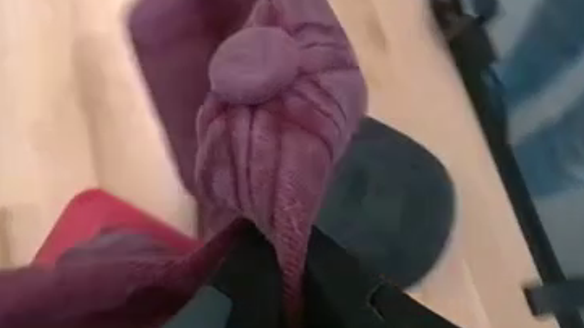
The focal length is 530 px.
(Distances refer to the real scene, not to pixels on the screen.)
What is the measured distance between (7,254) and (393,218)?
29.7 centimetres

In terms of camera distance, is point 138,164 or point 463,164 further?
point 463,164

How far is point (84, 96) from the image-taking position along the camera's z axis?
1.415ft

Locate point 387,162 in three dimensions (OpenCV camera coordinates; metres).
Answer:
(0.073, -0.001, 0.421)

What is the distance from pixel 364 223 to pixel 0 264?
277 millimetres

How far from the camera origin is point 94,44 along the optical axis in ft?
1.47

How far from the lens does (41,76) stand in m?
0.43

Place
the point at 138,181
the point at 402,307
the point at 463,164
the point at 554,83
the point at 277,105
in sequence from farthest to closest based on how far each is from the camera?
the point at 554,83 > the point at 463,164 > the point at 138,181 > the point at 277,105 > the point at 402,307

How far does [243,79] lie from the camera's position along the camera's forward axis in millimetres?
94

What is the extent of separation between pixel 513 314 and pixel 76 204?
36.0 centimetres

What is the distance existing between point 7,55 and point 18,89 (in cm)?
3.5

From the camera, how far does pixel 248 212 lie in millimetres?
92

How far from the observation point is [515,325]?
45.0cm

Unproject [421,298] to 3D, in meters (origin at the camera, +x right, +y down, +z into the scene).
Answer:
(0.103, 0.109, 0.440)

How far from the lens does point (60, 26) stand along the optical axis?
446 mm

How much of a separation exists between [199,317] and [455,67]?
1.622ft

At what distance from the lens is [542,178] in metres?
1.10

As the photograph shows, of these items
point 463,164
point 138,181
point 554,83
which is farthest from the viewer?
point 554,83

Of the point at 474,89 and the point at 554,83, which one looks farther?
the point at 554,83

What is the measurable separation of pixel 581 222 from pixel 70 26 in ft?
4.77

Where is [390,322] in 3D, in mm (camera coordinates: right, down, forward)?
(12, 19, 66)

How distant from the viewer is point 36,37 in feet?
1.44

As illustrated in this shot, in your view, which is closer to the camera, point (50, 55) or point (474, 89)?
point (50, 55)
